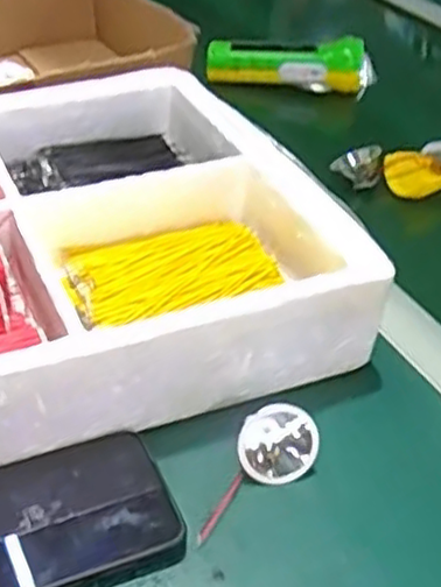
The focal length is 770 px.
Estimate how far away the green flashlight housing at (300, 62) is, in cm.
84.6
